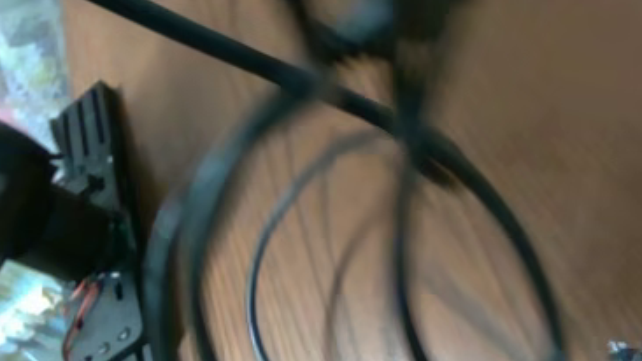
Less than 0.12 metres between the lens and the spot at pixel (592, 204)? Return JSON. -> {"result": false}
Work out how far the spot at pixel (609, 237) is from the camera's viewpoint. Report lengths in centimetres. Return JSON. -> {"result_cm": 27.8}
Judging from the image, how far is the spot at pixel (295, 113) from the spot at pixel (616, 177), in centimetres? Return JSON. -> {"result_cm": 23.0}
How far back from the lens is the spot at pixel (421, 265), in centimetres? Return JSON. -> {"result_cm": 32.2}
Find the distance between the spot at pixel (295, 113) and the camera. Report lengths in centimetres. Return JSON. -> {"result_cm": 43.5}
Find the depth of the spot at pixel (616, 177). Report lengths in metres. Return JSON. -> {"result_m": 0.290}
